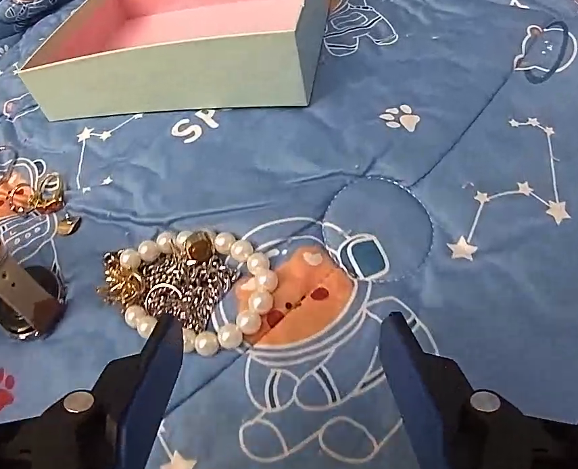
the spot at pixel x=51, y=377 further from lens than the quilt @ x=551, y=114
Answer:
No
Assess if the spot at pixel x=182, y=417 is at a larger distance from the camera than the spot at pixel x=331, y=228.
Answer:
No
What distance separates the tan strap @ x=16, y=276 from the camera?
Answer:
148mm from the camera.
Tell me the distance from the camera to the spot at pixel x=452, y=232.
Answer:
Somewhere near 173mm.
